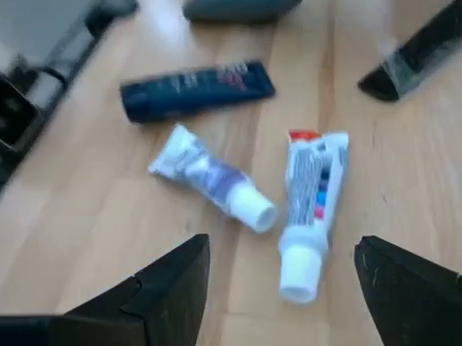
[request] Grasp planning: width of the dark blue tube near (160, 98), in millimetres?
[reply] About 27 mm.
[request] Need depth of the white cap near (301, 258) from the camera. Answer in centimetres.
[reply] I'd estimate 14.6 cm.
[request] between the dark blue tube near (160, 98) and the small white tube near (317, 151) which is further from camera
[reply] The farther one is the dark blue tube.
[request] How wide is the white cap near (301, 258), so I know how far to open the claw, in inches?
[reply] I'd put it at 0.7 in.
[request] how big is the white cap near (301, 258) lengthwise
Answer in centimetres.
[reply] Maybe 2.5 cm.
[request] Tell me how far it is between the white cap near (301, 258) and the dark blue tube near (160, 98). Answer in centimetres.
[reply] I get 14.3 cm.
